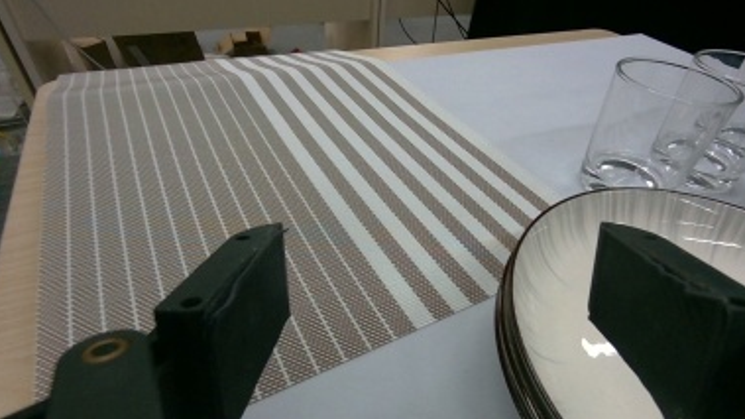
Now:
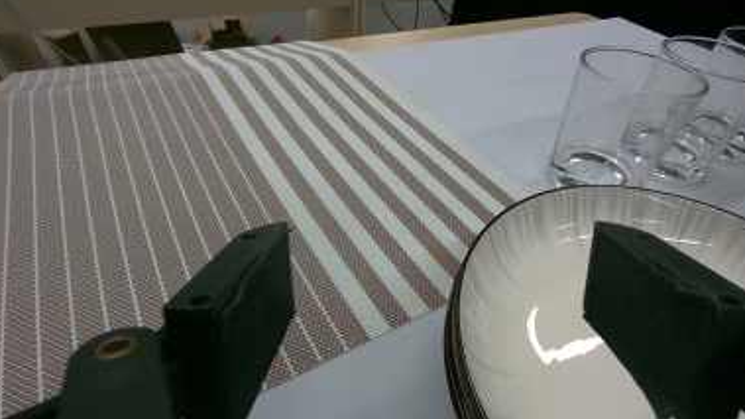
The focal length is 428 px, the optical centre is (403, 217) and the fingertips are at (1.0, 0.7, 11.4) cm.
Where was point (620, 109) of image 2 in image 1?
[650, 120]
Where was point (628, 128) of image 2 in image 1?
[657, 139]
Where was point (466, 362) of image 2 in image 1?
[524, 349]
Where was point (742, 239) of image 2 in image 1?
out of view
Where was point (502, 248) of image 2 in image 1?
[546, 246]
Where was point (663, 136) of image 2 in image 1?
[693, 147]
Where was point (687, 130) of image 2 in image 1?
[715, 142]
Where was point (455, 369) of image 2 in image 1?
[512, 353]
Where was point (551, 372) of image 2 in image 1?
[598, 364]
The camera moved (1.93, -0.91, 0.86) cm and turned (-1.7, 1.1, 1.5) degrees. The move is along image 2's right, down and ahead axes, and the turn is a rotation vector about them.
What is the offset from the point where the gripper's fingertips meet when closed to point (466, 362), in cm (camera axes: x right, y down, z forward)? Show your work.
In image 1: (524, 349)
Lens distortion: small
Corrected for the turn = (524, 349) rotated by (1.7, -1.1, -1.5) degrees = (517, 332)
Shift in x = 517 - 466 = 51 px
Pixels from centre = 517 - 403 = 114 px
Depth = (focal length * move right - pixels from centre * move ahead) / shift = (428 * 1.93 - 114 * 0.86) / 51 = (826.04 - 98.04) / 51 = 728 / 51 = 14.3 cm
Right of the camera = (x - centre x) * depth / focal length = (466 - 403) * 14.3 / 428 = 2.1 cm
Down from the camera = (y - centre y) * depth / focal length = (362 - 217) * 14.3 / 428 = 4.8 cm
From the fingertips = (right, down, depth) - fingertips = (2.1, 4.8, 14.3) - (1.0, 0.7, 11.4) = (1.1, 4.1, 2.9) cm
Between the fingers? no
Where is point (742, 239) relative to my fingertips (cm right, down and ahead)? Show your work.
In image 1: out of view, so can't triangulate
Depth ~ 20.3 cm
Right of the camera ~ 16.3 cm
Down from the camera ~ 1.1 cm
From the fingertips = (right, down, depth) - fingertips = (16.3, 1.1, 20.3) - (1.0, 0.7, 11.4) = (15.3, 0.4, 8.9) cm
Between the fingers? no
